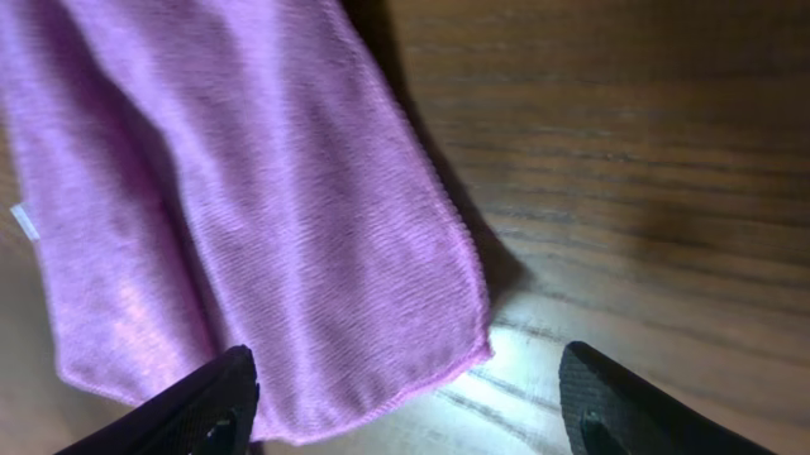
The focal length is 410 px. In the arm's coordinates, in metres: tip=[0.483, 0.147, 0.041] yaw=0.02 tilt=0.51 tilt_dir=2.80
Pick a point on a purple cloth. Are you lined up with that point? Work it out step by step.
Purple cloth: pixel (209, 130)
Spot straight below the gripper: (462, 306)
Offset right in the picture: about -0.100 m
Offset up in the picture: about 0.053 m
Picture right, in the arm's axes = (cos(yaw), sin(yaw)) = (cos(0.02), sin(0.02)) = (1.000, 0.020)
Picture up, in the arm's axes = (-sin(yaw), cos(yaw)) = (-0.020, 1.000)
Move = offset right * picture right + offset up * picture up = -0.100 * (1.000, 0.020) + 0.053 * (-0.020, 1.000) = (-0.101, 0.051) m
Goal = tip + move = (0.483, 0.147) + (-0.101, 0.051) = (0.382, 0.198) m
Length of the move = sqrt((-0.101)^2 + 0.051^2) = 0.113 m
Lined up (within 0.02 m)? 0.113 >= 0.02, so no
